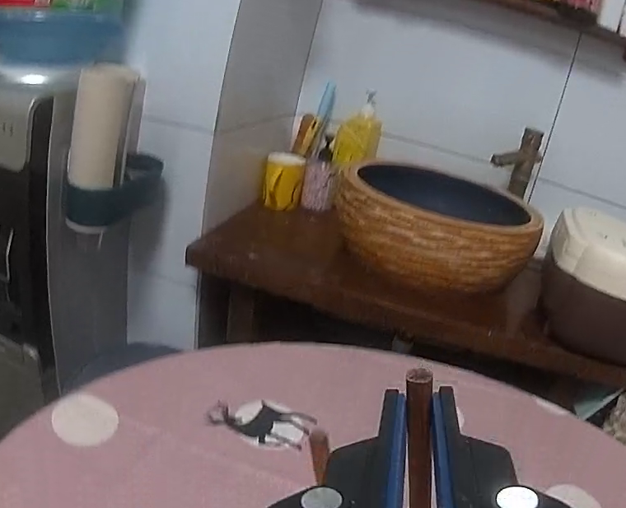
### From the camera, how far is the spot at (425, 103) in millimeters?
1099 mm

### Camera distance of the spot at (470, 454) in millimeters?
88 mm

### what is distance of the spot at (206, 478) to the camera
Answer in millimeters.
414 mm

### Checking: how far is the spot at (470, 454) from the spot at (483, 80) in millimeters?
1103 mm

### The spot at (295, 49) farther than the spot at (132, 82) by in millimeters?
398 mm

